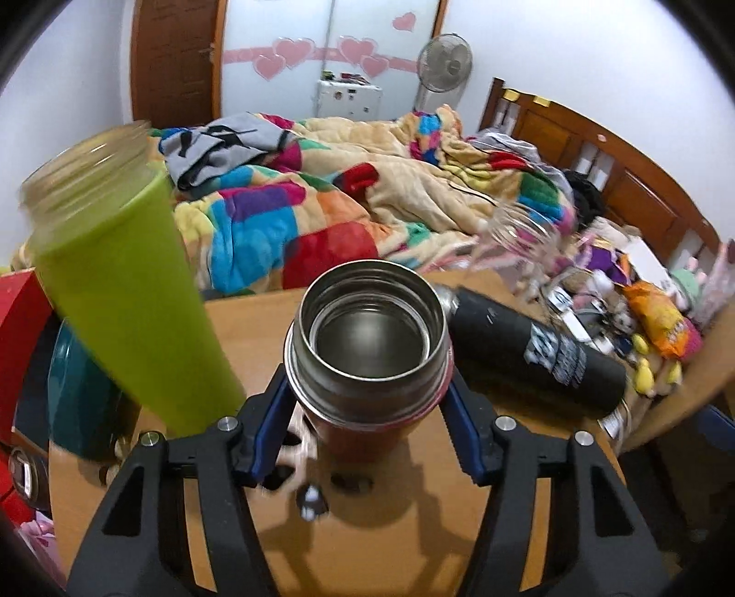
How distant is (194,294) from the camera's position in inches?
4.13

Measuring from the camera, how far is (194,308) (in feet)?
0.34

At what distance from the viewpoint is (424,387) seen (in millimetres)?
84

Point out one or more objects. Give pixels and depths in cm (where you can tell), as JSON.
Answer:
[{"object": "red steel cup", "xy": [367, 363], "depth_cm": 11.9}, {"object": "wooden table", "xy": [413, 542]}, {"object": "tall green bottle", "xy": [124, 303]}]

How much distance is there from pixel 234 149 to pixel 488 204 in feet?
2.06

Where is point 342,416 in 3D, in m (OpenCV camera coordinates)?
(-0.008, 0.037, 0.083)

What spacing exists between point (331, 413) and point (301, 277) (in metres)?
0.36

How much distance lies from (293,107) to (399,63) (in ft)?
2.79

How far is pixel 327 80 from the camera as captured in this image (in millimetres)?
1292

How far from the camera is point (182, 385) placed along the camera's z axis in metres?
0.10

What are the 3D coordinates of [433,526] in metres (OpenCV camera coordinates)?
(0.042, 0.148, 0.134)

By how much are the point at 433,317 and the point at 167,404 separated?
129 millimetres

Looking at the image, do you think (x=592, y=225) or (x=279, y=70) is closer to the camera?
(x=592, y=225)

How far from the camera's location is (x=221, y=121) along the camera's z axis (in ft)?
1.98

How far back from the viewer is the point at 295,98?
1.56 meters

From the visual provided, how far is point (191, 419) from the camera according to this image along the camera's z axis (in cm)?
12.1

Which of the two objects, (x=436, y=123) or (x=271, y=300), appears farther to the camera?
(x=436, y=123)

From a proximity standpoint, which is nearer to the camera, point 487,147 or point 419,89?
point 487,147
